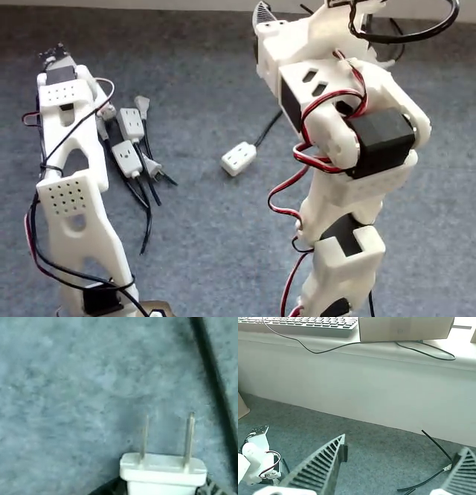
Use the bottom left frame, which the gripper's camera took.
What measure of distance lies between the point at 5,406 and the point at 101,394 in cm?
2.7

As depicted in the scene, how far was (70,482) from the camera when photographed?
12.2 cm

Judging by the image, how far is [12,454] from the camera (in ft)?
0.397

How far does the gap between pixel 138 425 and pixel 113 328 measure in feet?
0.094

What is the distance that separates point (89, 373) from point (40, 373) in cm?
1.4

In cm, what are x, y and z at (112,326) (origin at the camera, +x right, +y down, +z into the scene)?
(-0.2, -2.2, 11.0)

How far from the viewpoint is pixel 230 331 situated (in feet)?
0.358

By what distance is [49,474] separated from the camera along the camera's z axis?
0.122 meters

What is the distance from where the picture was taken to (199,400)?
11.4cm

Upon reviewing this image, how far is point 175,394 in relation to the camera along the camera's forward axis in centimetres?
11.4

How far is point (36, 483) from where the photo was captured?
0.123 metres

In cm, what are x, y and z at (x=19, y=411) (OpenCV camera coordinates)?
(-2.9, 0.2, 11.8)

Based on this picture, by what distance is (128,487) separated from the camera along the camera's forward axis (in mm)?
108

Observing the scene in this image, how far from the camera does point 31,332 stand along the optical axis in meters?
0.112

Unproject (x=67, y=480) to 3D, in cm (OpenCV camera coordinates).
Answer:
(-1.6, 2.3, 12.2)

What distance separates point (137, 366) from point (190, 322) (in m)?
0.019

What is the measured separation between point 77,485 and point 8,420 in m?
0.029

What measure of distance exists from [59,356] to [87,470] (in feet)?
0.116
